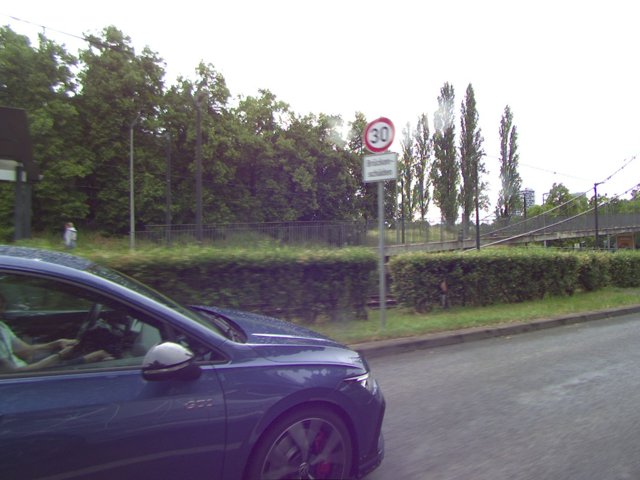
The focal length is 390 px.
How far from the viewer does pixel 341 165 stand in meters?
44.6

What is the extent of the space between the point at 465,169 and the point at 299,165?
46.2 metres

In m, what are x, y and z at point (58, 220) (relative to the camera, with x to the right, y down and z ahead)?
(-19.51, -1.41, 28.93)

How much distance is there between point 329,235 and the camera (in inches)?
1715

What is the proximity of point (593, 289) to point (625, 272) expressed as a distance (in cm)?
333

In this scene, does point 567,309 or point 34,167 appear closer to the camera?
point 567,309

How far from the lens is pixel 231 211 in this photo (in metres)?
38.1

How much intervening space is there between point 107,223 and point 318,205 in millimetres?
20873

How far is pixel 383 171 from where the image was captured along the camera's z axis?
658 centimetres

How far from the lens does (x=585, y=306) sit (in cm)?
939

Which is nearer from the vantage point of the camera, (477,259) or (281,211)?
(477,259)

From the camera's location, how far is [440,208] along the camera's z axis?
79.0 metres

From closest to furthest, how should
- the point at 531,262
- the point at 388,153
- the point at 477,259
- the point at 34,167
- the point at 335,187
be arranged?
1. the point at 388,153
2. the point at 477,259
3. the point at 531,262
4. the point at 34,167
5. the point at 335,187

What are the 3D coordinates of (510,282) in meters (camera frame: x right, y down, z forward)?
(5.09, 1.09, 10.67)

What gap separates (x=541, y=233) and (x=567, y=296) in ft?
53.5

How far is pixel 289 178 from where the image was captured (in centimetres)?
4367

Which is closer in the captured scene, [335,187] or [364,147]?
[364,147]

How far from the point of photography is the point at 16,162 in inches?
410

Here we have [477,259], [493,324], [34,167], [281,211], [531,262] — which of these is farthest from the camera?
[281,211]

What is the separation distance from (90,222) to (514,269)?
129 feet

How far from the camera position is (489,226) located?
22.6 meters

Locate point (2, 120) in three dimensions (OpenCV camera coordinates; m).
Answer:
(-7.32, -2.64, 8.92)

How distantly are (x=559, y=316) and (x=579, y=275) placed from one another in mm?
6933
